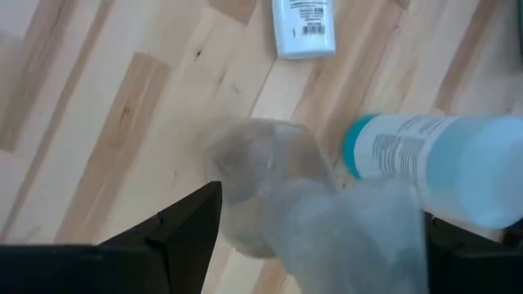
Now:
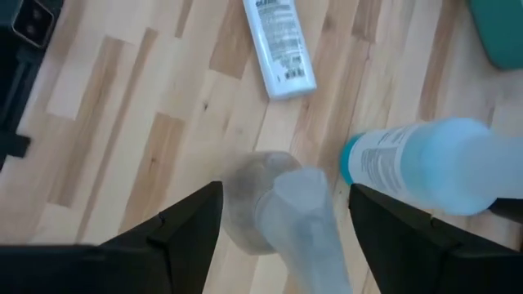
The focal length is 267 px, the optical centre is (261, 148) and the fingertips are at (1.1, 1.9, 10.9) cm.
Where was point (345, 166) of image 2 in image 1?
[349, 148]
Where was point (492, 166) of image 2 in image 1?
out of view
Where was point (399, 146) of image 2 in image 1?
[428, 139]
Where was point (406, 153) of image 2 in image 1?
[436, 148]
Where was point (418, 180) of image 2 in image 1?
[444, 182]
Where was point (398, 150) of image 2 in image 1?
[426, 143]
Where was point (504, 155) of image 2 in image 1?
out of view
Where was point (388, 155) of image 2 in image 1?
[411, 147]
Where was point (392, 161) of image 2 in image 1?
[416, 154]
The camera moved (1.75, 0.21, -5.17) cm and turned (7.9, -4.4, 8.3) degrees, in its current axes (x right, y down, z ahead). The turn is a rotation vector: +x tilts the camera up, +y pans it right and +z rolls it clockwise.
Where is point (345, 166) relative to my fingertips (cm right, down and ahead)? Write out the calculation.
Match in image 1: (349, 148)
Lens distortion: small
Without the rotation = (349, 148) rotated by (-7.9, 4.4, -8.3) degrees = (375, 171)
Parallax in x = 375 − 345 = 30 px
Pixels from centre = 375 − 261 = 114 px
Depth = (focal length × move right − pixels from centre × move ahead) / parallax = (267 × 1.75 − 114 × (-5.17)) / 30 = (467.25 − (-589.38)) / 30 = 1056.63 / 30 = 35.2 cm
Right of the camera = (x − centre x) × depth / focal length = (345 − 261) × 35.2 / 267 = 11.1 cm
Down from the camera = (y − centre y) × depth / focal length = (166 − 148) × 35.2 / 267 = 2.4 cm
Offset = (right, down, depth) − fingertips = (11.1, 2.4, 35.2) − (1.1, 1.9, 10.9) = (10.0, 0.5, 24.3) cm
Is that point where the fingertips would close? no
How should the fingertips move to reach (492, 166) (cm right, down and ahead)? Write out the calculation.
Match in image 1: out of view, so can't triangulate
Depth by eye ≈ 18.7 cm
Right of the camera ≈ 16.4 cm
Down from the camera ≈ 1.2 cm
Offset = (right, down, depth) − fingertips = (16.4, 1.2, 18.7) − (1.1, 1.9, 10.9) = (15.3, -0.7, 7.8) cm
Is that point where the fingertips would close? no
